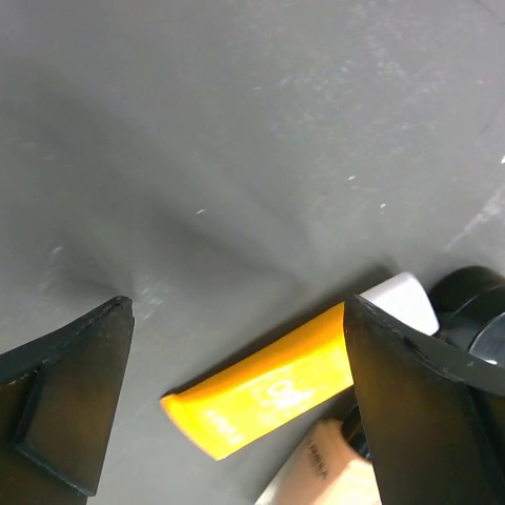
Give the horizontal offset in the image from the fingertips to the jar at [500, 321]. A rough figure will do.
4 inches to the right
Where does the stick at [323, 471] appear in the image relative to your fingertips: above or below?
Below
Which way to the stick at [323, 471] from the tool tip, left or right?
Right
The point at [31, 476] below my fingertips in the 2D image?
Yes
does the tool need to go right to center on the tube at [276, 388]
Yes
